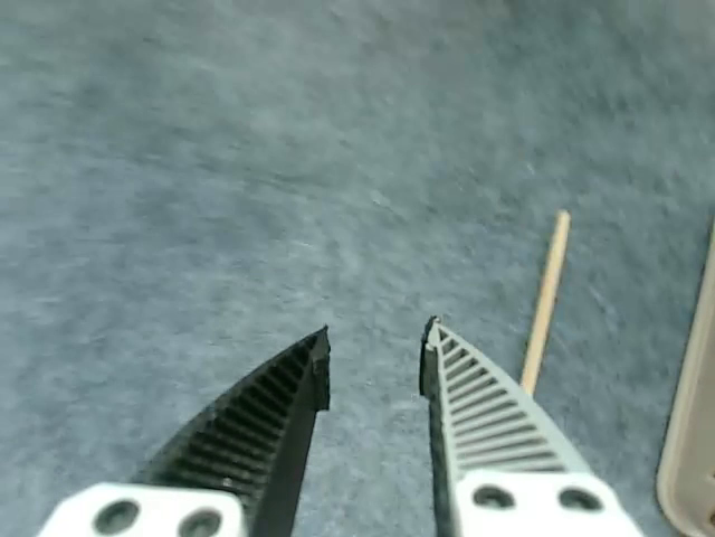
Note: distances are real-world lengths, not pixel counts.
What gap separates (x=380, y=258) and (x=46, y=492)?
0.614 feet

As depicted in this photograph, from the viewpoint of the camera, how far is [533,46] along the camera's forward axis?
0.747 feet

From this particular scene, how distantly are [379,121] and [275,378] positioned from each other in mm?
154

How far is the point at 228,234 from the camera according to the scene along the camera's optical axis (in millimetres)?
236

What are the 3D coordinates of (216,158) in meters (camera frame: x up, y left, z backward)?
(0.053, 0.067, -0.241)

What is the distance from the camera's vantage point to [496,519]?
0.070 meters

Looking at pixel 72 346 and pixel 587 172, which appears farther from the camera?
pixel 72 346

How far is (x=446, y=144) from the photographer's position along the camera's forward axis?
228mm

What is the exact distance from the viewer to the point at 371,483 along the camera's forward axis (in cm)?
21.5

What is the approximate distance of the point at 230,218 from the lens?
23.7cm

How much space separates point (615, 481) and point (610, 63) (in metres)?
0.177

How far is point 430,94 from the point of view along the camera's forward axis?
231 mm

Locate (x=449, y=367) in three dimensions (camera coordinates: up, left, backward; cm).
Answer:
(-2.2, -2.1, -11.2)

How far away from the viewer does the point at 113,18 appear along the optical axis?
256 mm

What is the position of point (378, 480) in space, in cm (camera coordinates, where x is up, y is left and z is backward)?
(-9.0, -0.9, -21.4)

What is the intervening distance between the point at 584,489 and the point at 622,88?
0.656 ft

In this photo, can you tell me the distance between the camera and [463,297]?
21.9 centimetres

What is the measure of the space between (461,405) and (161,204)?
191 mm

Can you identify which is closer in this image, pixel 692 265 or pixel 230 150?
pixel 692 265

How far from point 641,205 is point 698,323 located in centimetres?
5.3
